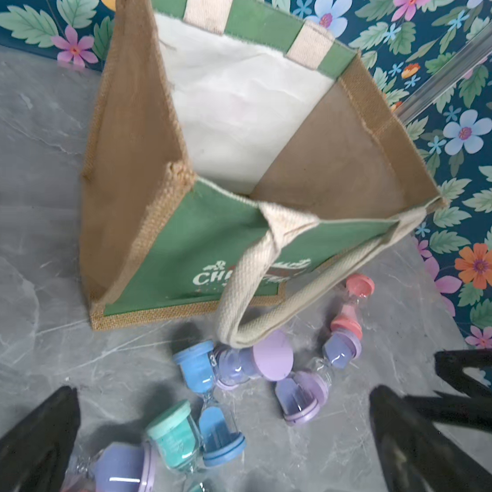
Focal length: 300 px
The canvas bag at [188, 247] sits 0.187 m from the camera.
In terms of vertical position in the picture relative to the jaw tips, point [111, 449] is further down.
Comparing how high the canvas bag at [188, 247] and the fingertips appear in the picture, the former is higher.
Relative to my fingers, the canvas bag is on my left.
